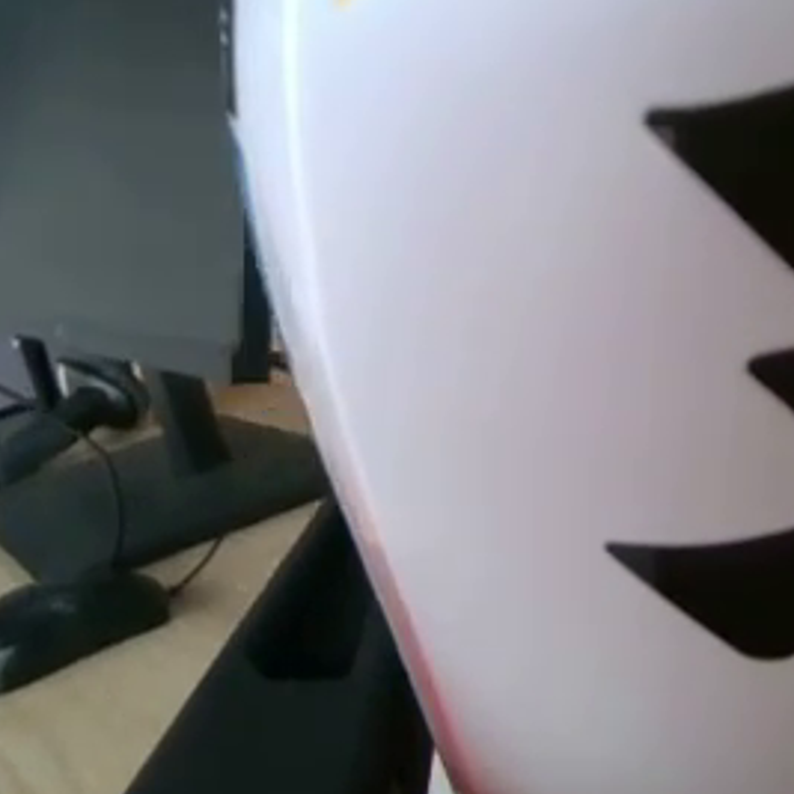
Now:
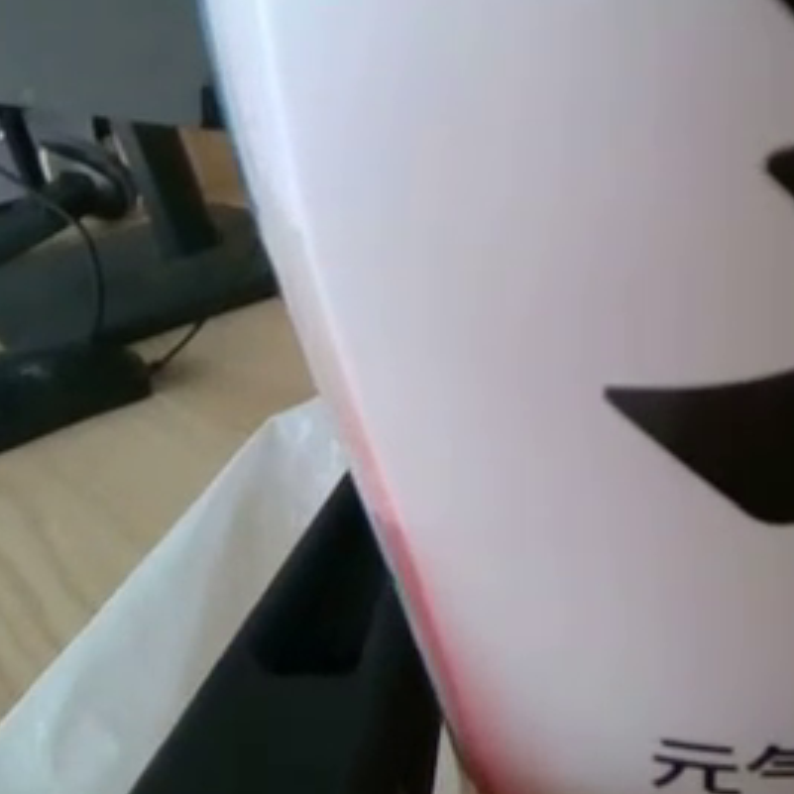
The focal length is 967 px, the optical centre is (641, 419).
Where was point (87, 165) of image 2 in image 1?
[102, 379]
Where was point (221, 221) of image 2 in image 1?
[232, 435]
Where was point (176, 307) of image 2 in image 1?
[194, 524]
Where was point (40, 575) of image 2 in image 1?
out of view
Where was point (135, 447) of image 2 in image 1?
[154, 677]
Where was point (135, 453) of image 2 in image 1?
[154, 684]
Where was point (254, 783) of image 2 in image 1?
on the gripper
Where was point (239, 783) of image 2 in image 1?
on the gripper
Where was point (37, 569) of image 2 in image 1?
out of view
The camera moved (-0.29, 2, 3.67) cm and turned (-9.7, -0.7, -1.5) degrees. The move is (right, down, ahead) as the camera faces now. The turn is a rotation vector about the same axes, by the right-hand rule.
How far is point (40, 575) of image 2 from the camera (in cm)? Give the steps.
In image 1: out of view, so can't triangulate
Depth ≈ 25.9 cm
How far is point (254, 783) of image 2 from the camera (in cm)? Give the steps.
In image 1: it moves with the camera, so can't triangulate
Depth ≈ 7.0 cm
